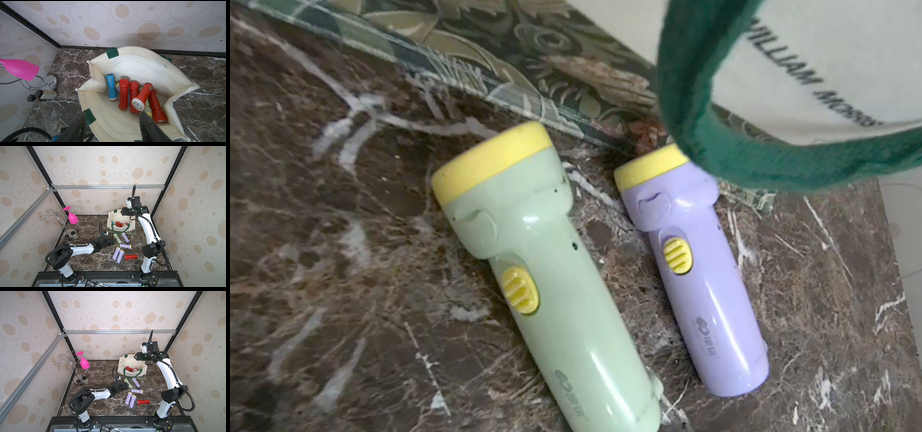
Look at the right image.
> Does the hanging green handle at (x=704, y=27) sit beyond the 10cm mark from the camera?
no
> What is the distance between the camera and the spot at (x=411, y=327)?
16.3cm from the camera.
> Can you tell how far the spot at (x=625, y=132) is from the camera?
Roughly 26.3cm from the viewpoint.
> Tell me the distance between the hanging green handle at (x=704, y=27) and the spot at (x=411, y=327).
Estimated: 12.9cm.
